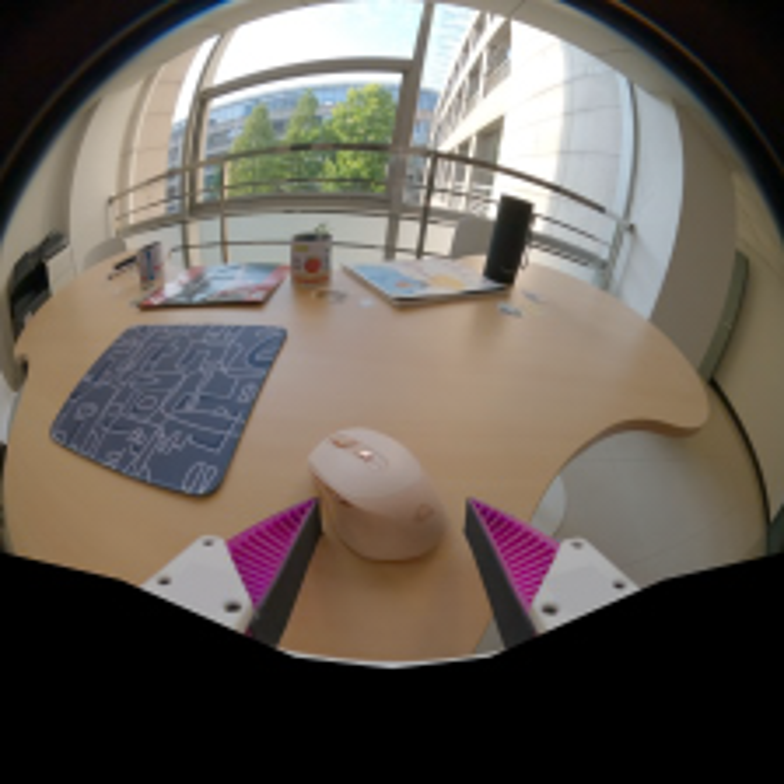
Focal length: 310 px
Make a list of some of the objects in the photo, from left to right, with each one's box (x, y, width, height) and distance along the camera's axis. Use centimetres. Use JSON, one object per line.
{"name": "dark blue mouse pad", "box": [52, 326, 235, 168], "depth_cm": 24.5}
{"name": "red magazine", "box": [136, 262, 154, 46], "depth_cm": 49.1}
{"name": "small metal can", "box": [136, 242, 28, 48], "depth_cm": 49.6}
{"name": "small metal can", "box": [290, 234, 42, 50], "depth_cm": 45.8}
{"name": "beige computer mouse", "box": [308, 427, 140, 133], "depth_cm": 17.7}
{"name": "black cylindrical speaker", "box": [483, 196, 49, 88], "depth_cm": 59.1}

